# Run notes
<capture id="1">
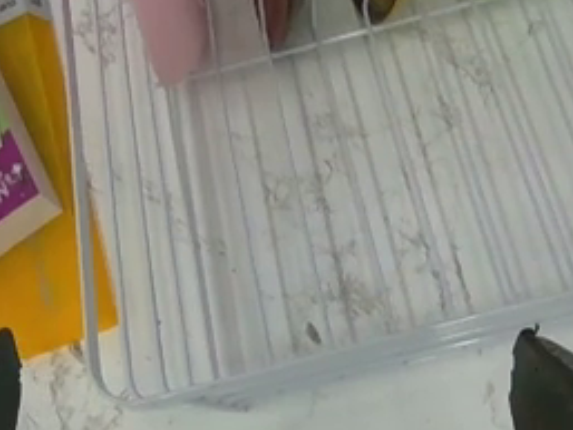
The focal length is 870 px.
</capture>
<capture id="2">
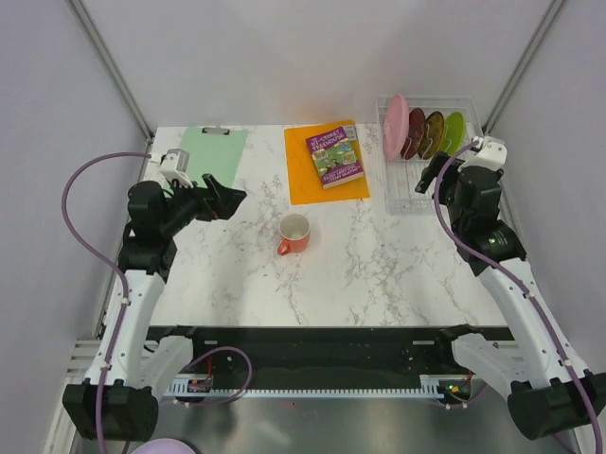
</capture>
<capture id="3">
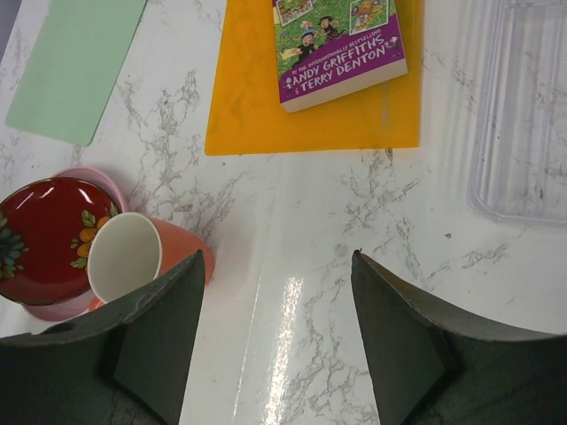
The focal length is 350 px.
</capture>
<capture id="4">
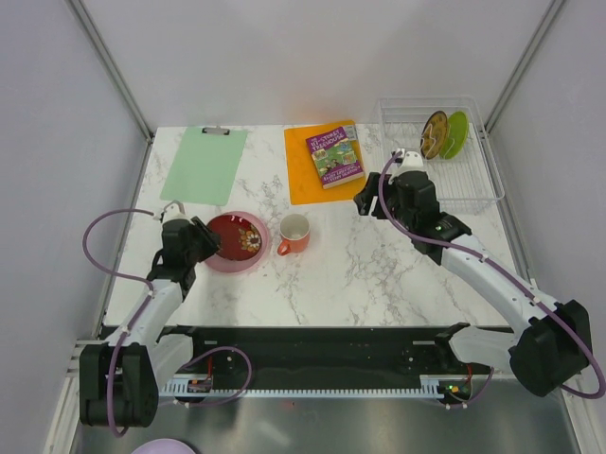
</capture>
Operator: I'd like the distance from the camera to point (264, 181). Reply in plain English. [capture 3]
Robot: Point (264, 181) has a depth from the camera of 38.3 cm.
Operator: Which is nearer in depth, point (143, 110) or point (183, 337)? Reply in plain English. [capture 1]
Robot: Looking at point (143, 110) and point (183, 337), the camera sits closer to point (183, 337).
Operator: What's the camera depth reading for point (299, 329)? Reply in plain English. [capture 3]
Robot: The scene depth at point (299, 329) is 33.6 cm.
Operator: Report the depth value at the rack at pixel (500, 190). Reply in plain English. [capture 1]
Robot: The estimated depth of the rack at pixel (500, 190) from the camera is 46.2 cm.
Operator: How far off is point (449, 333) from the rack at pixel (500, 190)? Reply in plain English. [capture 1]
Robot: Straight-line distance, the rack at pixel (500, 190) to point (449, 333): 8.4 cm.
